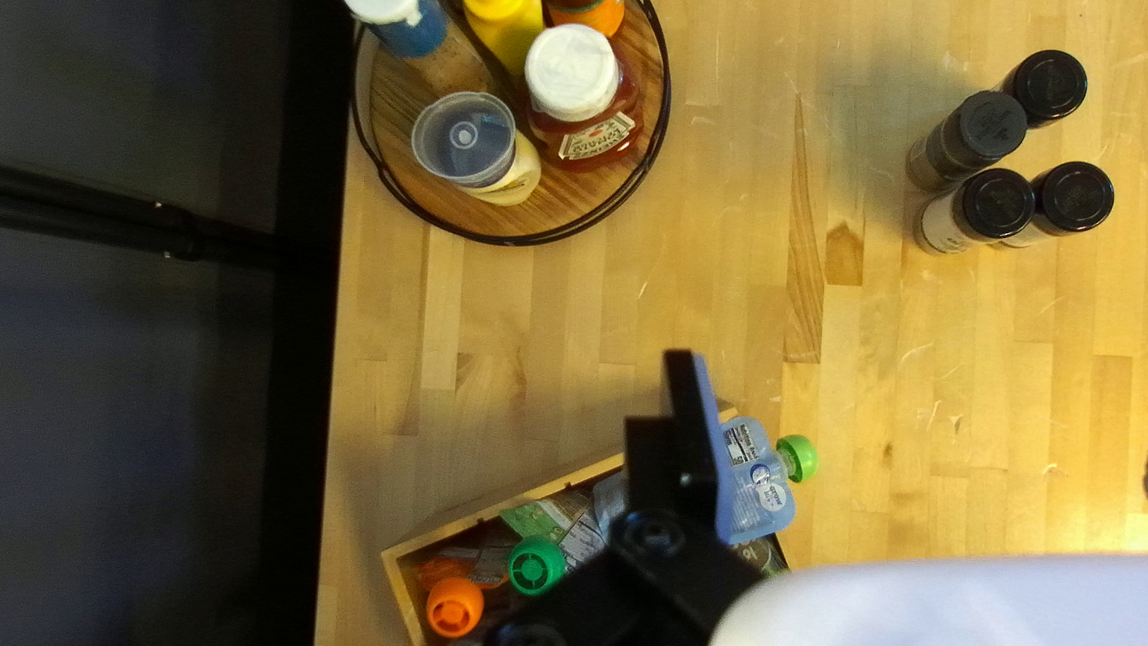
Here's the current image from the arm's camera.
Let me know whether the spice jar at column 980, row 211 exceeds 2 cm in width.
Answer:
yes
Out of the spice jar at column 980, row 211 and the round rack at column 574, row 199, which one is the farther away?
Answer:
That's the round rack.
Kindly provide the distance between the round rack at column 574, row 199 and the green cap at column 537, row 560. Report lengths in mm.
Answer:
271 mm or so.
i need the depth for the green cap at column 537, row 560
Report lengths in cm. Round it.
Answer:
The depth is 49 cm.
